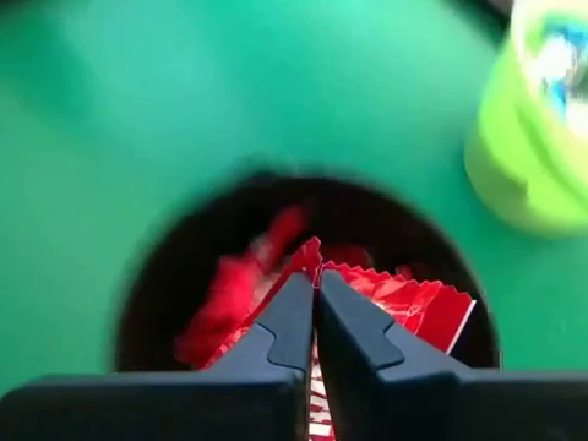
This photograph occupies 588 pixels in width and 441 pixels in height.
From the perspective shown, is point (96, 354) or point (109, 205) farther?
point (109, 205)

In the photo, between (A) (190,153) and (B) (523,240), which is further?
(A) (190,153)

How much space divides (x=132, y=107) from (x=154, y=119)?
0.96 inches

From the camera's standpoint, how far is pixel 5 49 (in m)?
0.353

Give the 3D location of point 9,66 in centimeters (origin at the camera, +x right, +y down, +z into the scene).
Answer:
(-25.8, -13.9, 34.6)

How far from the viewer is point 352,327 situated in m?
0.071

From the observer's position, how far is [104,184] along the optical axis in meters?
0.303

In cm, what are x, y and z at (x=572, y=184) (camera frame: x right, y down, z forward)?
(12.7, -1.6, 18.4)

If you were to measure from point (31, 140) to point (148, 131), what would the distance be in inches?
3.94

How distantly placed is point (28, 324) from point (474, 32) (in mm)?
418

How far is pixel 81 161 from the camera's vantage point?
311 mm

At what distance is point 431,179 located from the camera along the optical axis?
29.7 cm

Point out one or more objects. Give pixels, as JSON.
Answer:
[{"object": "red candy packet", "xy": [401, 306]}]

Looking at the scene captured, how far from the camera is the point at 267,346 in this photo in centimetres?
6.4

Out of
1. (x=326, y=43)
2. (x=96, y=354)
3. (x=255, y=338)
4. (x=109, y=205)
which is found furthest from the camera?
(x=326, y=43)

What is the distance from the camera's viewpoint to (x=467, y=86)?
32.4 centimetres

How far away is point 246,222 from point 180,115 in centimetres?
17.0

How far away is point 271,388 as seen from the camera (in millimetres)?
34
